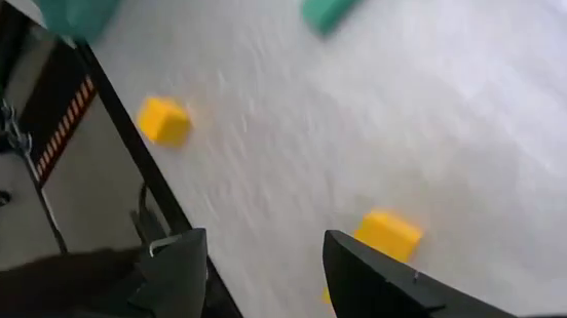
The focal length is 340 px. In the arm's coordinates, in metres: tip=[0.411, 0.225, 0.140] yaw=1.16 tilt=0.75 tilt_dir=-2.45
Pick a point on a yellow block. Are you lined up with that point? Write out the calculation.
Yellow block: at (386, 235)
Where the gripper would land if lowered vertically: (387, 206)
Gap right in the image ~ 0.008 m
Gap up in the image ~ -0.013 m
Image right, in the arm's axes = (cos(yaw), sin(yaw)) = (cos(1.16), sin(1.16)) = (0.399, 0.917)
Image up, in the arm's axes = (-sin(yaw), cos(yaw)) = (-0.917, 0.399)
Move = gap right * image right + gap up * image up = 0.008 * (0.399, 0.917) + (-0.013) * (-0.917, 0.399) = (0.015, 0.002) m
Goal = tip + move = (0.411, 0.225) + (0.015, 0.002) = (0.426, 0.227) m
Length of the move = sqrt(0.015**2 + 0.002**2) = 0.015 m
Lined up (within 0.02 m)? 0.015 < 0.02, so yes
